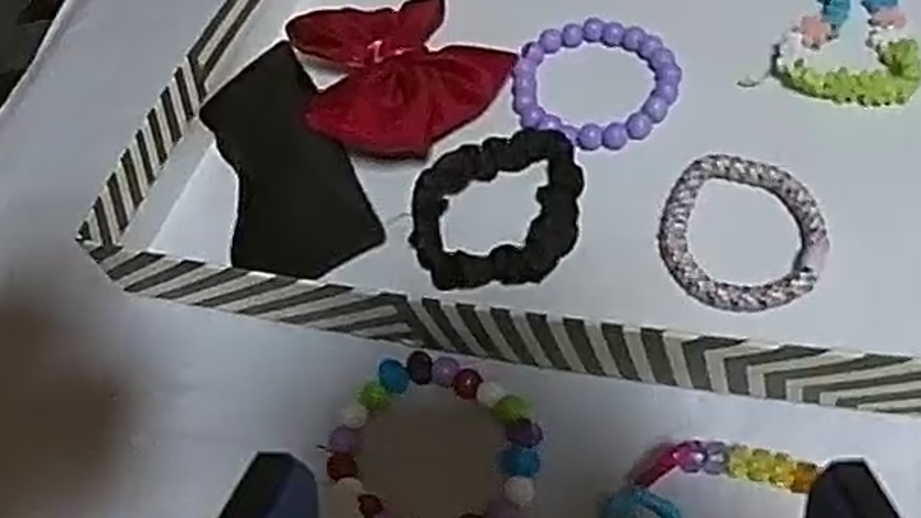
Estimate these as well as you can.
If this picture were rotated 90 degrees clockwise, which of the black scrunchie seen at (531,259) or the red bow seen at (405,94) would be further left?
the black scrunchie
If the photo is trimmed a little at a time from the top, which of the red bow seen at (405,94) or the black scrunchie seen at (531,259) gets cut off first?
the red bow
